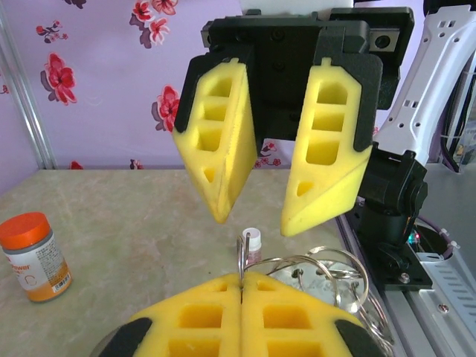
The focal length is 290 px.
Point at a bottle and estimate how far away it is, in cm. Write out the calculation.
Position in the image: (33, 254)
Opposite edges: (16, 216), (52, 297)
Span in pixels = sqrt((52 - 16)**2 + (297 - 216)**2) = 89 px
Actual span ~ 11.3 cm
Depth = focal length * actual span / span in pixels = 290 * 11.3 / 89 = 36.8 cm
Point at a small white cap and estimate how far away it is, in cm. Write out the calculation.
Position in the image: (255, 234)
Opposite edges: (248, 227), (258, 249)
Span in pixels = sqrt((258 - 248)**2 + (249 - 227)**2) = 24 px
Actual span ~ 3.3 cm
Depth = focal length * actual span / span in pixels = 290 * 3.3 / 24 = 39.9 cm
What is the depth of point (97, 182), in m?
0.68
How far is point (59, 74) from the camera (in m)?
0.70
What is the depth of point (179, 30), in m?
0.64
